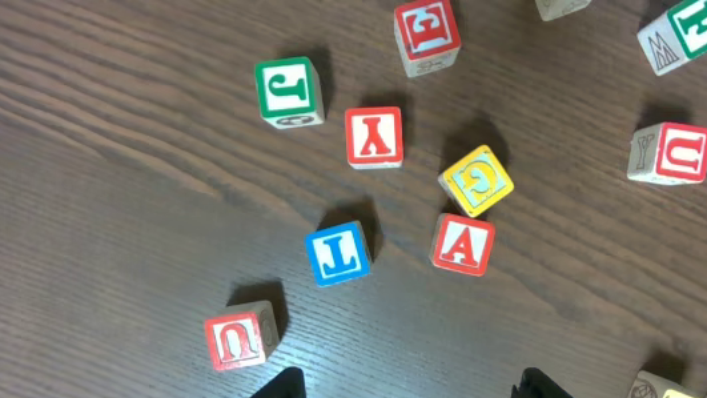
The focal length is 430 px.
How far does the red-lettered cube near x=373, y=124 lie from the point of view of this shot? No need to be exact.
Approx. 234 mm.
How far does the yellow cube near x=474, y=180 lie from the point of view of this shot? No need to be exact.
Approx. 238 mm.
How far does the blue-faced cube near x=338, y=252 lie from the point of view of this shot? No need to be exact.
Approx. 239 mm.
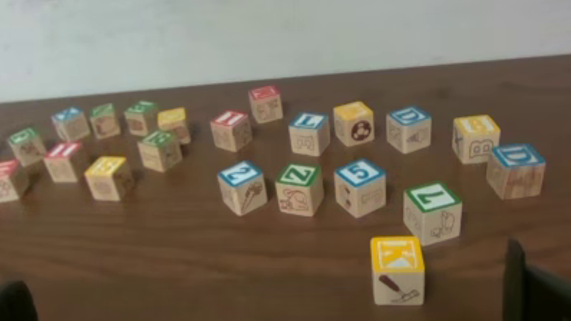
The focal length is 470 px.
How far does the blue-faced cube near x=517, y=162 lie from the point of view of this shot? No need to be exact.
Approx. 348 mm.
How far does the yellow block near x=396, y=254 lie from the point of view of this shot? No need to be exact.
Approx. 290 mm.
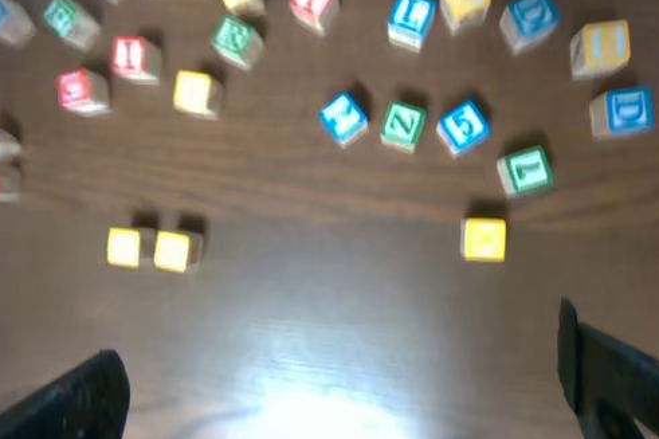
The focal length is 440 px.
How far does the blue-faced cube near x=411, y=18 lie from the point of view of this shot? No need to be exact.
Approx. 351 mm.
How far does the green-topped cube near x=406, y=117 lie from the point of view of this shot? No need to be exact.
Approx. 353 mm.
